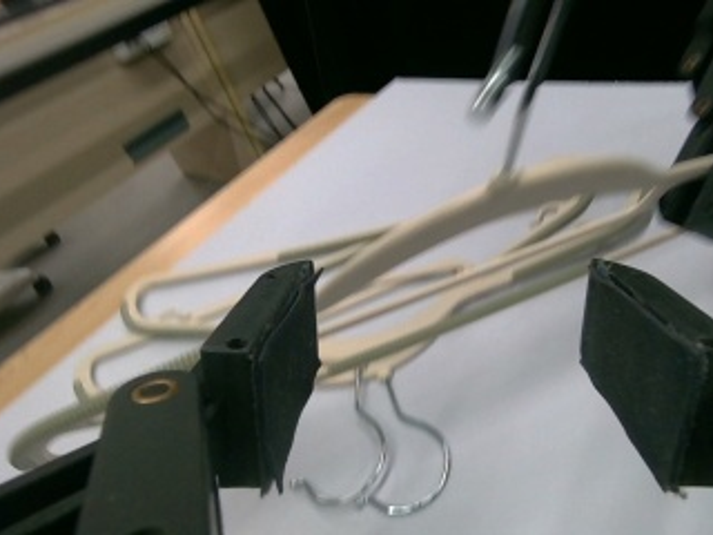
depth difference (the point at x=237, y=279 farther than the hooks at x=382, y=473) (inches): 6.3
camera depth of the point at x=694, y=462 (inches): 2.6
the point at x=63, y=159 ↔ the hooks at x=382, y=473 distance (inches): 53.6
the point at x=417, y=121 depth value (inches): 20.2
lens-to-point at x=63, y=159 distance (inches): 51.5
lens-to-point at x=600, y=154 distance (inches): 14.7
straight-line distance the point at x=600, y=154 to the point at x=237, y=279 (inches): 12.3
